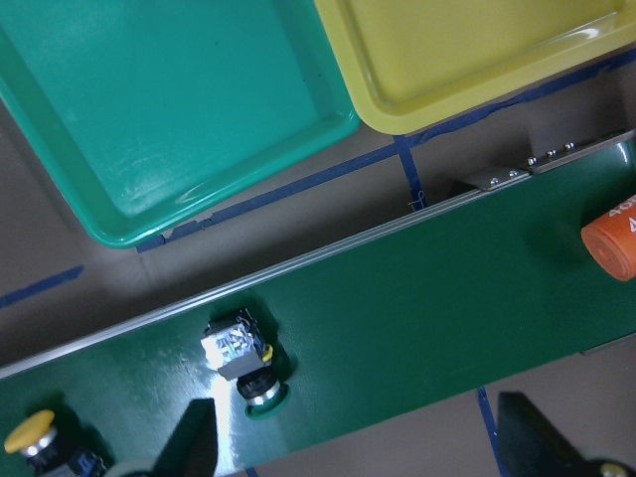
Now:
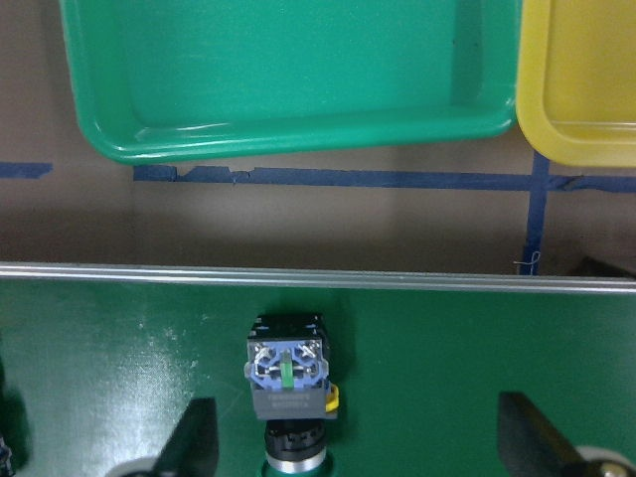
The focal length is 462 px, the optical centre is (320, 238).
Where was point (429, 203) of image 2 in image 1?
[335, 189]
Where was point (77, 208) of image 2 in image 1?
[111, 286]
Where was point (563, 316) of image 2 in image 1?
[431, 234]
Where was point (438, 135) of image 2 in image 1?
[316, 148]
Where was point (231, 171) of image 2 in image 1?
[198, 222]
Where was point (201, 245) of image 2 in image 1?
[200, 277]
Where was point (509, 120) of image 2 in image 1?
[357, 121]
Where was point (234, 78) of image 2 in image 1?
[173, 162]
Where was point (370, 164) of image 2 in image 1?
[285, 180]
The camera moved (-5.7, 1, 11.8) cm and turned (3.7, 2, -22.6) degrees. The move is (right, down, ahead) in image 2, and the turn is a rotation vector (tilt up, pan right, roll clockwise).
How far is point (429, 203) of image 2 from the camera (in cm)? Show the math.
Same point in image 1: (335, 189)
Lens distortion: small
With the camera's turn undone = (335, 189) rotated by (-3.7, -2, 22.6) degrees = (331, 225)
Parallax in x = 331 - 429 = -98 px
Pixels from centre = 331 - 320 = 11 px
Depth = (focal length × move right - pixels from centre × move ahead) / parallax = (462 × (-5.7) - 11 × 11.8) / (-98) = (-2633.4 - 129.8) / (-98) = -2763.2 / (-98) = 28.2 cm
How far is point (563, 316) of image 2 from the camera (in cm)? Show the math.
Same point in image 1: (431, 234)
Lens distortion: small
With the camera's turn undone = (431, 234) rotated by (-3.7, -2, 22.6) degrees = (402, 303)
Parallax in x = 402 - 563 = -161 px
Pixels from centre = 402 - 320 = 82 px
Depth = (focal length × move right - pixels from centre × move ahead) / parallax = (462 × (-5.7) - 82 × 11.8) / (-161) = (-2633.4 - 967.6) / (-161) = -3601 / (-161) = 22.4 cm
